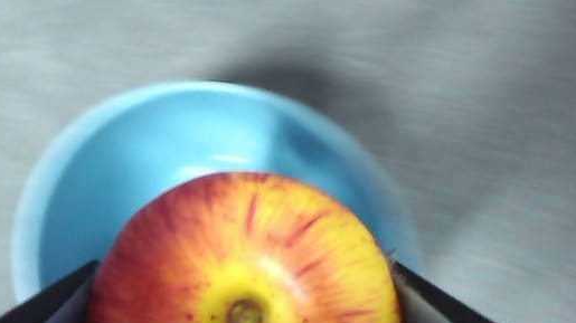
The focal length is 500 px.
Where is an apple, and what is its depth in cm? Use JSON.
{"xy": [245, 312], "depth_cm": 9.8}
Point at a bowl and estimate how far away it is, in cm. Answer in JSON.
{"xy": [148, 161], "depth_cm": 20.1}
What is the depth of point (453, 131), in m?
0.195
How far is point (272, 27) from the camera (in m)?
0.197
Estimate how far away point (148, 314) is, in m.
0.098
